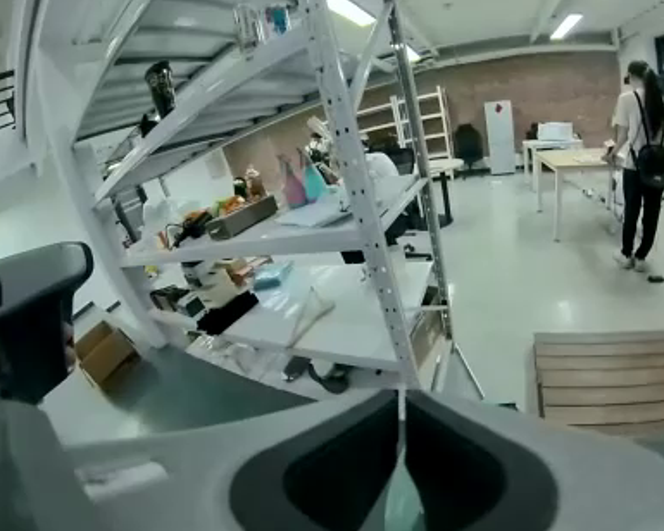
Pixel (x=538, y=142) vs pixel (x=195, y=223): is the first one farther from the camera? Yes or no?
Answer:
yes
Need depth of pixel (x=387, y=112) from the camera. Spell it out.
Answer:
seventeen feet
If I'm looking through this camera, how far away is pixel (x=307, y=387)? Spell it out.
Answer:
four feet
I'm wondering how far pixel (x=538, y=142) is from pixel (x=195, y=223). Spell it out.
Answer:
fifteen feet
